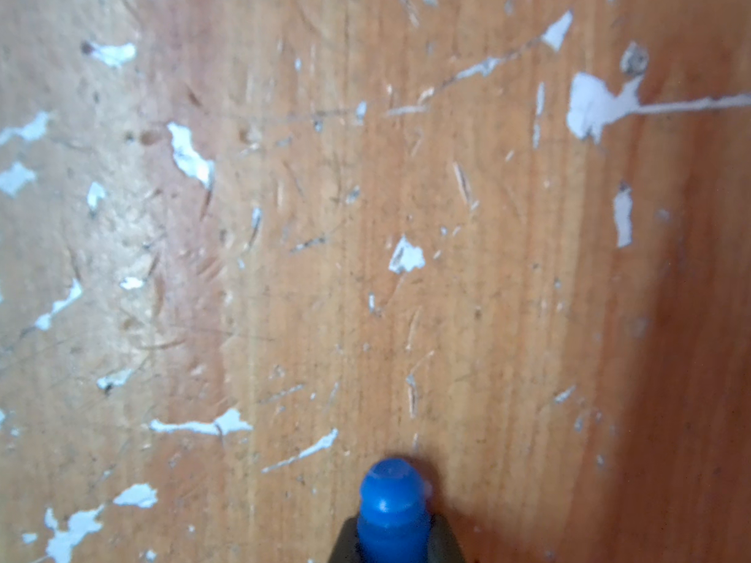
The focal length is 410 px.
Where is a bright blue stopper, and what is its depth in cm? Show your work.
Position in the image: (392, 528)
Edges: (357, 525), (429, 531)
Span in pixels = sqrt((429 - 357)^2 + (531 - 525)^2) = 72 px
Physical span ≈ 1.5 cm
Depth = focal length * physical span / span in pixels = 410 * 1.5 / 72 = 8.5 cm
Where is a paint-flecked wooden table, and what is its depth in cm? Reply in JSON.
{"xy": [519, 263], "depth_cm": 8.5}
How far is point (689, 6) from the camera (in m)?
0.075
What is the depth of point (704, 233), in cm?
8.4
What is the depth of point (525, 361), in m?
0.090
